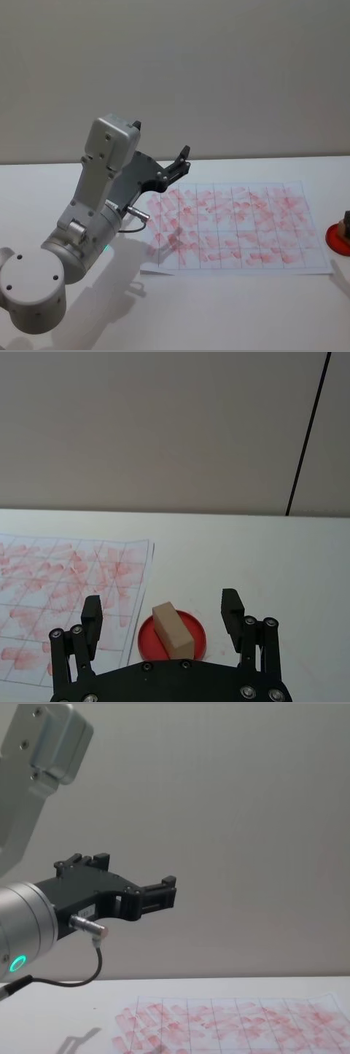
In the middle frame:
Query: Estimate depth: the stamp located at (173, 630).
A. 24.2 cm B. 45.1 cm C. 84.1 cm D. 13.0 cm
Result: A. 24.2 cm
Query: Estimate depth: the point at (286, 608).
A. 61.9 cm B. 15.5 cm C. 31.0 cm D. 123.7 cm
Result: C. 31.0 cm
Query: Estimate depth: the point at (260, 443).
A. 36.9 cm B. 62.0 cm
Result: A. 36.9 cm
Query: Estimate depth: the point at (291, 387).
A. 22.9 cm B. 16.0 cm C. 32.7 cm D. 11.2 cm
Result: C. 32.7 cm
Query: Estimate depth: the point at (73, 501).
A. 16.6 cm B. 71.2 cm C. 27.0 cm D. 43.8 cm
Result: D. 43.8 cm
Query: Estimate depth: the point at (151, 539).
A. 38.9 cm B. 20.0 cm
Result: A. 38.9 cm
